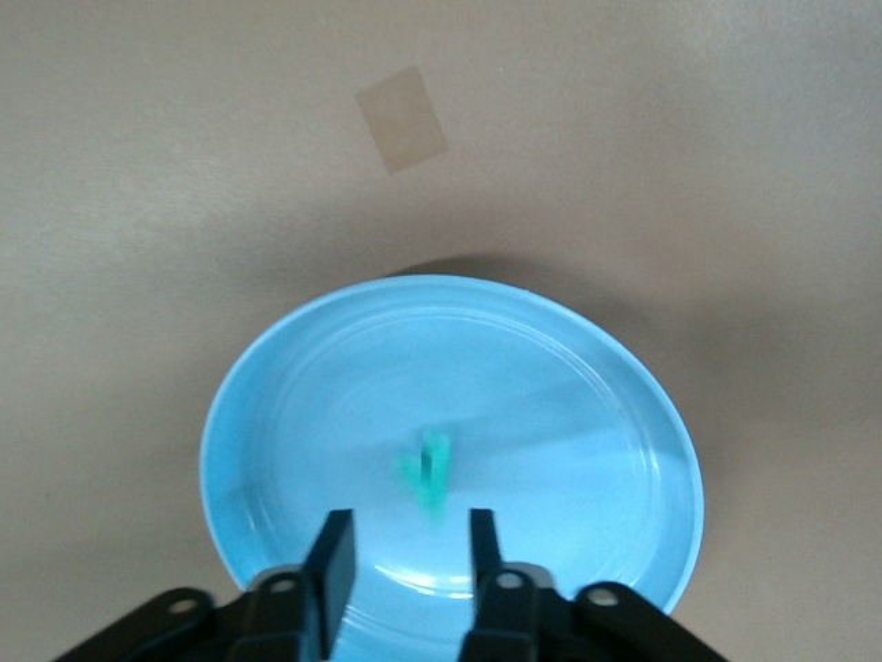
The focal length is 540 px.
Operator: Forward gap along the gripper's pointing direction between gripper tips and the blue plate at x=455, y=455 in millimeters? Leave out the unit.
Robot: 57
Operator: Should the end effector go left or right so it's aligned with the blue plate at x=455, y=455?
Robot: right
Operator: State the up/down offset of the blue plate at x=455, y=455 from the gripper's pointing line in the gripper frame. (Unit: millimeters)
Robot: 8 up
